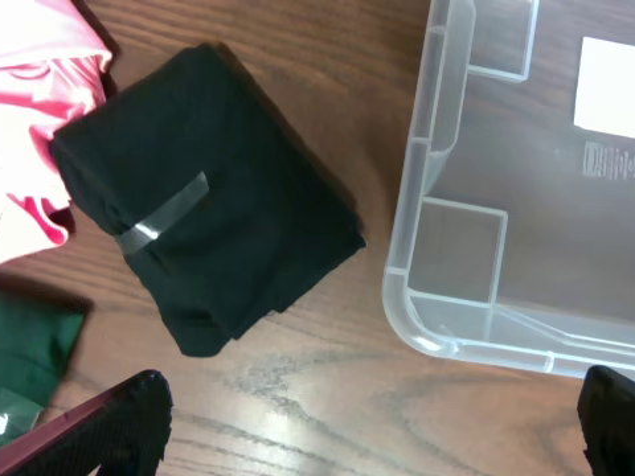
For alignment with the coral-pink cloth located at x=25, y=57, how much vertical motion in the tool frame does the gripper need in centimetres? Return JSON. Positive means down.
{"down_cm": -5.7}
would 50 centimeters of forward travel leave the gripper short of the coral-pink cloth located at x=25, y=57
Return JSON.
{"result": false}
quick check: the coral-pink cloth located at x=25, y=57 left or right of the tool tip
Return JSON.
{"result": "left"}
